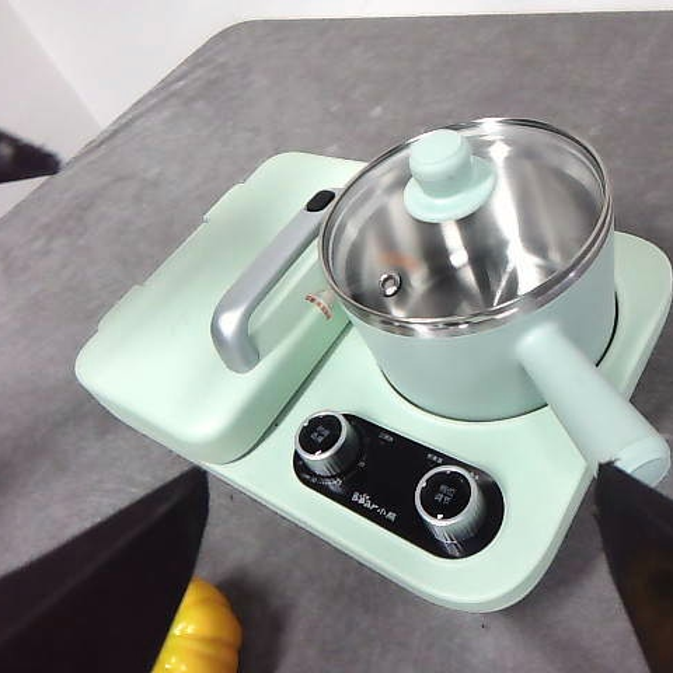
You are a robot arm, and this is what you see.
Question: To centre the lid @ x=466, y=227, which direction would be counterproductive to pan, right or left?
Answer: Left

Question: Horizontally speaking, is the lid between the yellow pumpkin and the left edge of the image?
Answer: No

